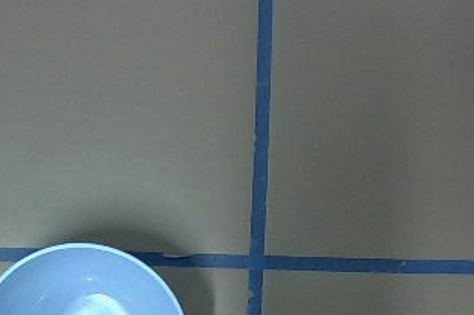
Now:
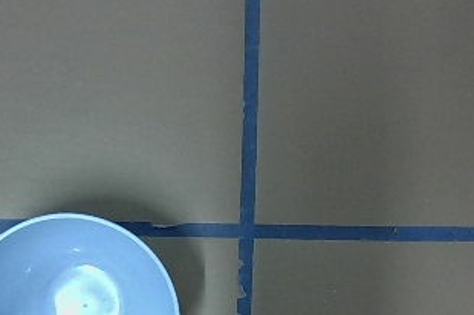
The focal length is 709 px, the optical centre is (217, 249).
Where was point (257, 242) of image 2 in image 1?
[266, 273]
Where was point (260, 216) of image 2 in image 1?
[270, 247]
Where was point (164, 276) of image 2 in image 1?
[175, 305]
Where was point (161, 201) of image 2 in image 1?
[172, 231]
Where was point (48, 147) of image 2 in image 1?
[63, 178]
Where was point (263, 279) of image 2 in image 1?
[272, 309]
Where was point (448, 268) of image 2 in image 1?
[456, 301]
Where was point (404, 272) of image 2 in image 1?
[412, 305]
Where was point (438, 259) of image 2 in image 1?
[445, 292]
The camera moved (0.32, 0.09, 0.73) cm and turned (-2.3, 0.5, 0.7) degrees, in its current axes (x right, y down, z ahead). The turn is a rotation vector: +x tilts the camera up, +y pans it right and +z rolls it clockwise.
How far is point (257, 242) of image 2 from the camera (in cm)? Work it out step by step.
Same point in image 1: (266, 273)
Lens distortion: small
With the camera's turn undone = (266, 273) rotated by (2.3, -0.5, -0.7) degrees = (260, 244)
Disparity in x = 260 - 257 = 3 px, too small to triangulate
Depth ≈ 48.8 cm
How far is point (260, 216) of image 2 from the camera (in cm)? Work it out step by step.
Same point in image 1: (270, 247)
Lens distortion: small
With the camera's turn undone = (270, 247) rotated by (2.3, -0.5, -0.7) degrees = (264, 218)
Disparity in x = 264 - 260 = 4 px, too small to triangulate
Depth ≈ 48.6 cm
